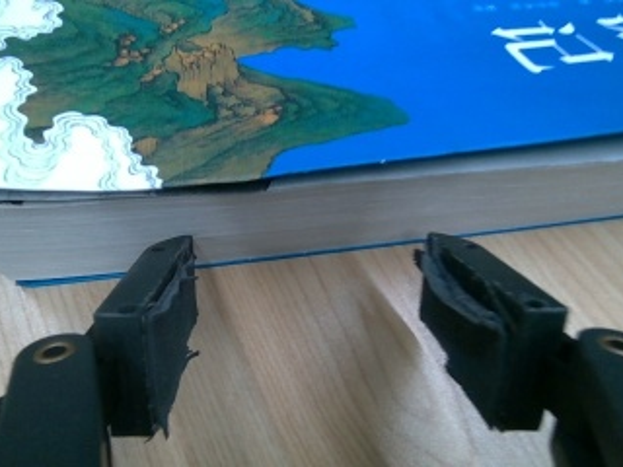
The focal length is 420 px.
point (x=269, y=246) depth - 11cm.
3D dist point (x=178, y=279) to point (x=464, y=195) - 6cm.
lens-to-point (x=460, y=121) distance - 8cm.
range point (x=269, y=246) to point (x=59, y=226) - 5cm.
